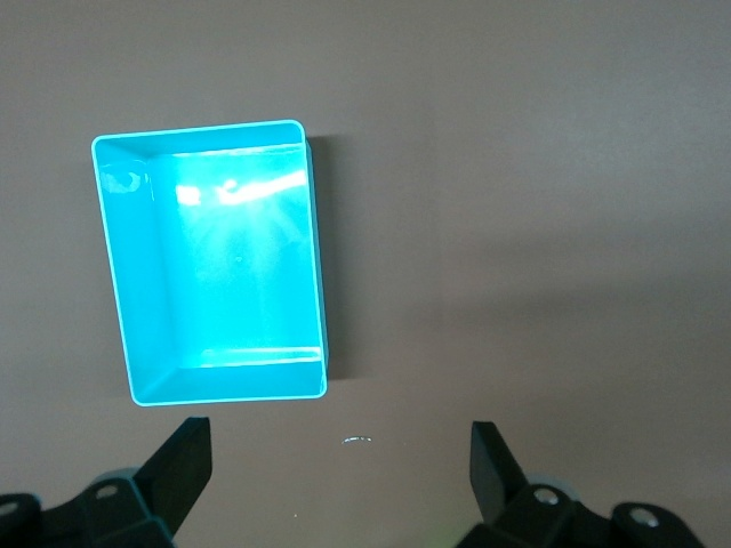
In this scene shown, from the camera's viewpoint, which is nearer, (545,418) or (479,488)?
(479,488)

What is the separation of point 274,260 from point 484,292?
0.952ft

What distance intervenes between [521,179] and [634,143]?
0.15 m

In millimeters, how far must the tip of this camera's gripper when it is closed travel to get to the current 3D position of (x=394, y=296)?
449

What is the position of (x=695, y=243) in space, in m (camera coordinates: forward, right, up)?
(0.586, 0.436, 0.047)

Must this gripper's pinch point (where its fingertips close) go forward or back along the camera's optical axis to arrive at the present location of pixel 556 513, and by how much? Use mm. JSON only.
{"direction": "back", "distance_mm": 65}

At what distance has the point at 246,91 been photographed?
563 millimetres

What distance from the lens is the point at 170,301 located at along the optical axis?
61.8 cm

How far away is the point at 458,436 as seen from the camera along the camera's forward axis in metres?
0.65

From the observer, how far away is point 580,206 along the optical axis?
58.0cm

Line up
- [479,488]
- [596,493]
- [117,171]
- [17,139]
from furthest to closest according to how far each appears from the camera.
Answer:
1. [596,493]
2. [17,139]
3. [117,171]
4. [479,488]

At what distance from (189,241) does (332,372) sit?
0.27 meters

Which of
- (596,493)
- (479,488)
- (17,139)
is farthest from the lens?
(596,493)

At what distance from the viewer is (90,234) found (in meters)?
0.60

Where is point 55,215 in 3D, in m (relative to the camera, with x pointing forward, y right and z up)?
(0.599, -0.428, 0.087)

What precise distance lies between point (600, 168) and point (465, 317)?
0.859 feet

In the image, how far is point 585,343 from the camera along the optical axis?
0.62 metres

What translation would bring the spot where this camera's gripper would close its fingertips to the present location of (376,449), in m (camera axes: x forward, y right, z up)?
(0.490, 0.021, -0.190)

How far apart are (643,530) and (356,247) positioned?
52.0cm

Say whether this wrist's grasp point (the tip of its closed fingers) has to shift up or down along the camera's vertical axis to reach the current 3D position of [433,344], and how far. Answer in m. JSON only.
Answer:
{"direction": "down", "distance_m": 0.029}

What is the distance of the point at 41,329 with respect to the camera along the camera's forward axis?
0.63m

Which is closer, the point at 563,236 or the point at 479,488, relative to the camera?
the point at 479,488

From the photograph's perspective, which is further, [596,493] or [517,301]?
[596,493]

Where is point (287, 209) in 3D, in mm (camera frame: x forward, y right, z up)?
(591, -109, 93)

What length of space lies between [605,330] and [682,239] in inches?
6.12

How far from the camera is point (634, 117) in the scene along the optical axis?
557mm

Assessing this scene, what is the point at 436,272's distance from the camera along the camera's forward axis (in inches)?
23.69
